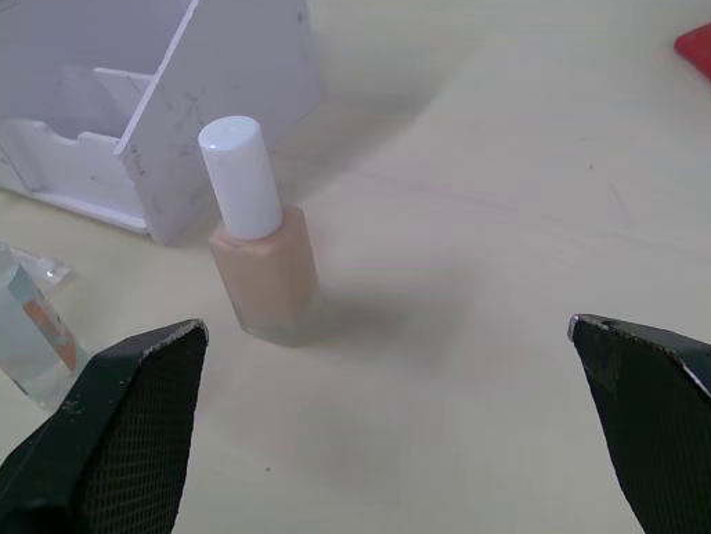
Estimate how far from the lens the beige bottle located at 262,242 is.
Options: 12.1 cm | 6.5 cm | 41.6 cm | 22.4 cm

22.4 cm

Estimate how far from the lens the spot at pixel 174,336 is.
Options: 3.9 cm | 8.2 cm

8.2 cm

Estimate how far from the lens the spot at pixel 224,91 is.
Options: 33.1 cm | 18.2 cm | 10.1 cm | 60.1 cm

33.1 cm

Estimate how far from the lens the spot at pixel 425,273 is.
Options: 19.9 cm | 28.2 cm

28.2 cm

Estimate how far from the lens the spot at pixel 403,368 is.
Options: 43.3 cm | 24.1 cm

24.1 cm

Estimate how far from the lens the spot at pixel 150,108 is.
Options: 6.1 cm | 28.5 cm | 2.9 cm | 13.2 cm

28.5 cm

